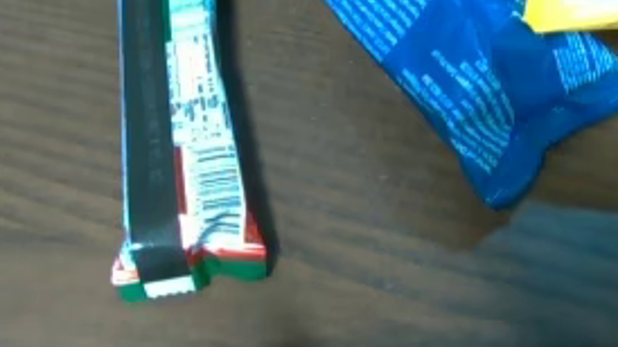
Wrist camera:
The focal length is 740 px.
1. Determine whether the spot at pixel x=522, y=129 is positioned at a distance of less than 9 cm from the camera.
nope
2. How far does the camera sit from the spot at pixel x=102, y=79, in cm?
~23.1 cm
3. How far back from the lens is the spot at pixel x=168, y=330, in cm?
~19.1 cm
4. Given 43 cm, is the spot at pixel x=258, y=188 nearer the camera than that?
yep
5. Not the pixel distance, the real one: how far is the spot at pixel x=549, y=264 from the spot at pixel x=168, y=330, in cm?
~10.0 cm
